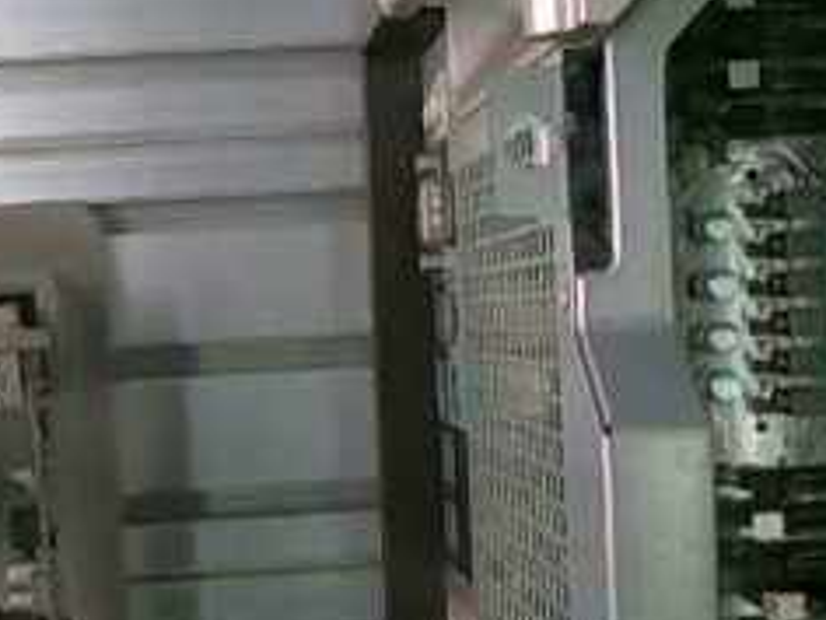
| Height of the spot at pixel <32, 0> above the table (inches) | 0.0 |
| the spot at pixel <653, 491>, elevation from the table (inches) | 6.5 |
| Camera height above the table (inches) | 14.8 |
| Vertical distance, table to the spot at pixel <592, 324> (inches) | 6.0 |
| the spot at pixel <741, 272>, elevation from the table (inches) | 0.6 |
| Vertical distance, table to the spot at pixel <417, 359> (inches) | 0.6 |
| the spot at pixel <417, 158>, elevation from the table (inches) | 0.8 |
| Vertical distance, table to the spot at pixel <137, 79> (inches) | 0.0 |
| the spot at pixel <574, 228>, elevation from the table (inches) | 5.9 |
